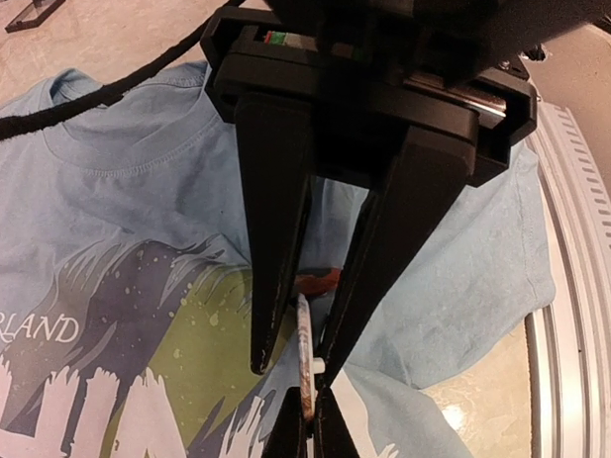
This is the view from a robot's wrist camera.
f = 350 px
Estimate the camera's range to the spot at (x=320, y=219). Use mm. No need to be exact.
185 mm.
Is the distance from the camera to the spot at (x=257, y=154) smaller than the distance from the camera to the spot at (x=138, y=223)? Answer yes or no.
Yes.
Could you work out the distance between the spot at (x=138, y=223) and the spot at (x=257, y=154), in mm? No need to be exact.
132 mm.
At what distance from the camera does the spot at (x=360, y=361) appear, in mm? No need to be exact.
164 mm.
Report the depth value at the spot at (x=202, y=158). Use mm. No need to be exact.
208 mm.
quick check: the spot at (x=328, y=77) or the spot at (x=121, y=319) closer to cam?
The spot at (x=328, y=77).
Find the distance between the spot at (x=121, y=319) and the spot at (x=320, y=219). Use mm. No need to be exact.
120 mm.
